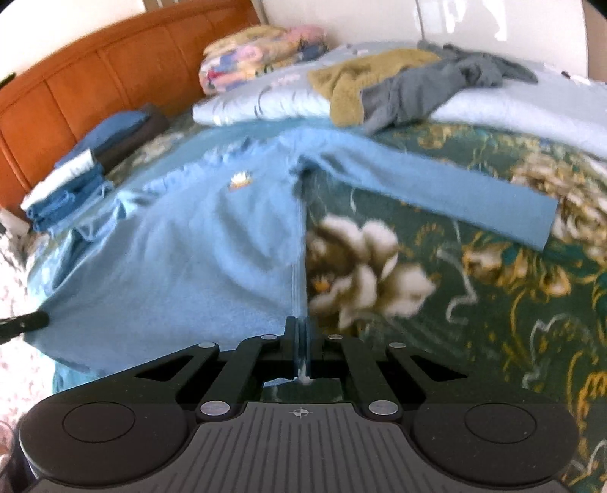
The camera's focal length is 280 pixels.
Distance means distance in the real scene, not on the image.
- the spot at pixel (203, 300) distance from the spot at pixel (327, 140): 30.2 cm
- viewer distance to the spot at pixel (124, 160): 82.0 cm
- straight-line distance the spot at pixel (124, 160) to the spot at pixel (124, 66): 50.7 cm
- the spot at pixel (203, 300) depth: 22.0 cm
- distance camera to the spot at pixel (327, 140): 39.8 cm
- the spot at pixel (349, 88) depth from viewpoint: 43.6 cm
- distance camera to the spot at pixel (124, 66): 82.8 cm
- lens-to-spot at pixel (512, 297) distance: 16.5 cm
